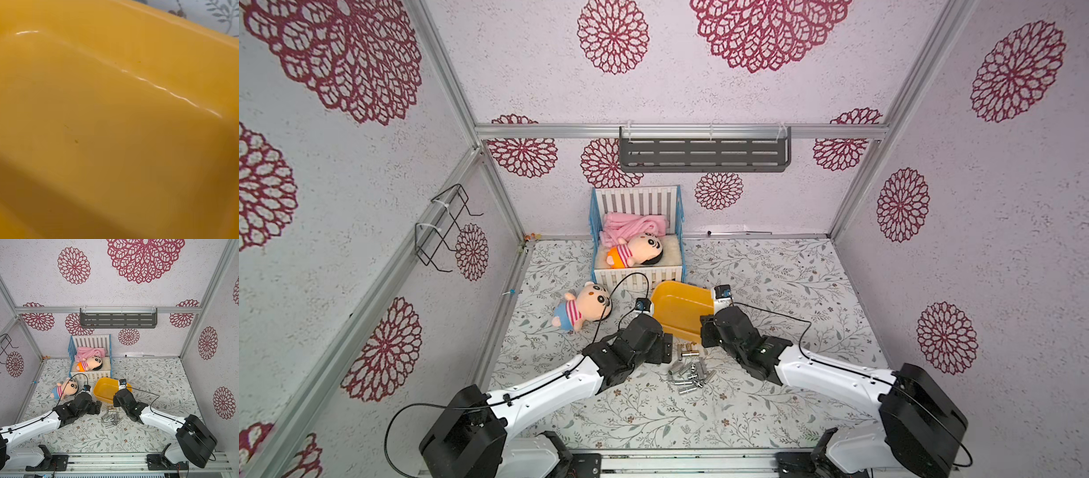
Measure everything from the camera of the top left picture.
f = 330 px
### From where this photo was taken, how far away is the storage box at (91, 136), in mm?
about 248mm

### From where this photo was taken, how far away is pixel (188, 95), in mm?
about 253mm

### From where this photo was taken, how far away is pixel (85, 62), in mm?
about 270mm

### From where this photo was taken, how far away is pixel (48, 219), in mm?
about 229mm

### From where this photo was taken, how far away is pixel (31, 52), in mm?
about 275mm

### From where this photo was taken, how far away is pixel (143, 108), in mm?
about 254mm

